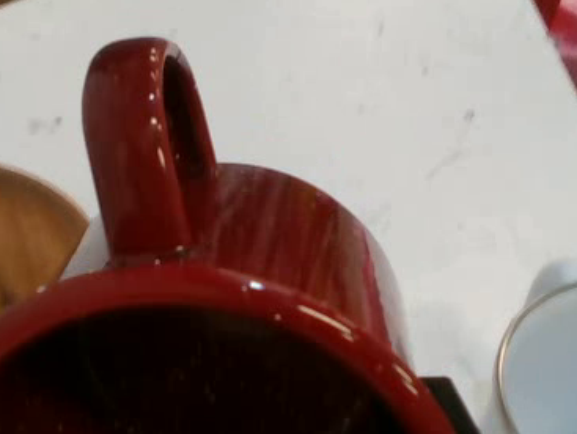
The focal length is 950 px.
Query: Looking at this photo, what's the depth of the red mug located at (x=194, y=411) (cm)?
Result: 20.1 cm
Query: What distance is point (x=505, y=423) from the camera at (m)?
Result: 0.279 m
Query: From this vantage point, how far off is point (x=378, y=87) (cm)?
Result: 56.9 cm
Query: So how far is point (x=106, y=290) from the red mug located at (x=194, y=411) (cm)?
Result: 8.3 cm
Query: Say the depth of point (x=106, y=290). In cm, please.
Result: 12.4 cm
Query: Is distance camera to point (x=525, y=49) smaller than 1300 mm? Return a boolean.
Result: true
